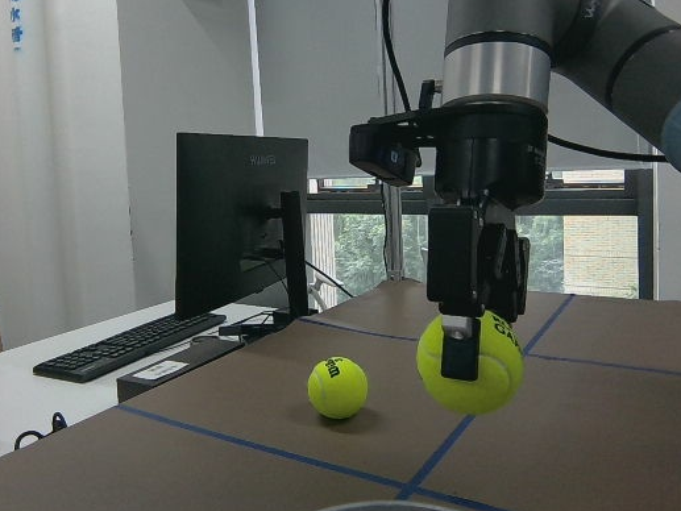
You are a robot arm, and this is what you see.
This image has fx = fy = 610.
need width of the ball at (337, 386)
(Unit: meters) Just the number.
0.067
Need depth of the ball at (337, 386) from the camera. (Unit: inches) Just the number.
26.5
